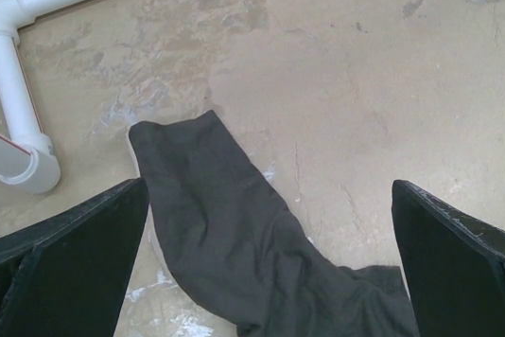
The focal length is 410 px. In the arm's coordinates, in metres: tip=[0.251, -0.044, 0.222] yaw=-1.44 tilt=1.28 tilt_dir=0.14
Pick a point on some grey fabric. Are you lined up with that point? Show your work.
Grey fabric: pixel (248, 267)
Spot straight below the gripper: (280, 254)
Gap right in the image ~ -0.024 m
Gap up in the image ~ -0.011 m
Image right, in the arm's axes = (cos(yaw), sin(yaw)) = (cos(-1.44), sin(-1.44)) = (0.130, -0.991)
Image up, in the arm's axes = (-sin(yaw), cos(yaw)) = (0.991, 0.130)
Move = gap right * image right + gap up * image up = -0.024 * (0.130, -0.991) + (-0.011) * (0.991, 0.130) = (-0.014, 0.022) m
Goal = tip + move = (0.251, -0.044) + (-0.014, 0.022) = (0.237, -0.022) m
Distance to move = sqrt((-0.014)**2 + 0.022**2) = 0.026 m
Lined up (within 0.02 m)? 0.026 >= 0.02, so no
